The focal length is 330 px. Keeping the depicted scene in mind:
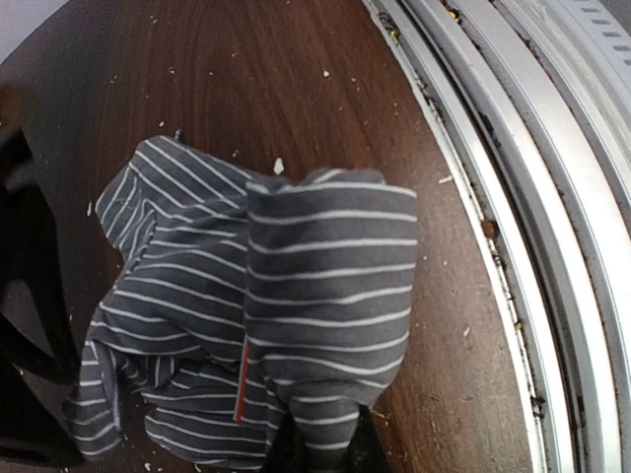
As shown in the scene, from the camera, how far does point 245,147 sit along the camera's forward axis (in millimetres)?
143

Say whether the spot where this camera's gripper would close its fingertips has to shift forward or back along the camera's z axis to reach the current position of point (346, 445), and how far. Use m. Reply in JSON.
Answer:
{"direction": "back", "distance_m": 0.020}

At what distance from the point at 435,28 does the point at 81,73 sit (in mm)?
265

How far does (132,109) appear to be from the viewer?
0.167 metres

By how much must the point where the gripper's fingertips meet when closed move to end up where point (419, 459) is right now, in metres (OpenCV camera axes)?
(0.034, 0.026, 0.008)

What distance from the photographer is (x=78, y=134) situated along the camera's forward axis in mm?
175

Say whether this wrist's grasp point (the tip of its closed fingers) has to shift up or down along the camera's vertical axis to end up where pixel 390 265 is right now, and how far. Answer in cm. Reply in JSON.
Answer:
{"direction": "up", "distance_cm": 4.7}

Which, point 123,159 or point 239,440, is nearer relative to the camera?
point 239,440

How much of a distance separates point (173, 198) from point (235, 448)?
102 millimetres

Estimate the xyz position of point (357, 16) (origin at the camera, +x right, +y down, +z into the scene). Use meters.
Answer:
(0.018, -0.125, 0.151)

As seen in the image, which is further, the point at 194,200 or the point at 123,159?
the point at 123,159

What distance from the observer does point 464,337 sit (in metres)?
0.109

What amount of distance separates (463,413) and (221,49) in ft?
0.704

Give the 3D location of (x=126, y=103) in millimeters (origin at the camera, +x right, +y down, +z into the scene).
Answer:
(-124, -89, 169)

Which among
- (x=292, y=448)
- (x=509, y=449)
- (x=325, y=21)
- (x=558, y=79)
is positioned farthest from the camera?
(x=325, y=21)

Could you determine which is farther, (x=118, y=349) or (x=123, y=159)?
(x=123, y=159)

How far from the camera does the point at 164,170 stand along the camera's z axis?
129mm

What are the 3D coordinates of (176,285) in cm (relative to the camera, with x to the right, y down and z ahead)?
(-5.5, 1.5, 11.4)

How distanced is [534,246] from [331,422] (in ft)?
0.373

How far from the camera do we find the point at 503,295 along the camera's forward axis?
0.133 m

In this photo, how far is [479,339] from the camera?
0.108 m

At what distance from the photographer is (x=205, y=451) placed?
0.102 meters

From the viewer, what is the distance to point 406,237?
0.089 metres

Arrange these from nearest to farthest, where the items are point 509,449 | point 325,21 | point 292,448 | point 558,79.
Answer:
point 292,448 < point 509,449 < point 558,79 < point 325,21

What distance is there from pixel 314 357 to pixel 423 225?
66 mm

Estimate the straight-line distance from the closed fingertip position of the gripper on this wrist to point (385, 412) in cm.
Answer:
2.7

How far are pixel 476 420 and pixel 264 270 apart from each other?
9.2 centimetres
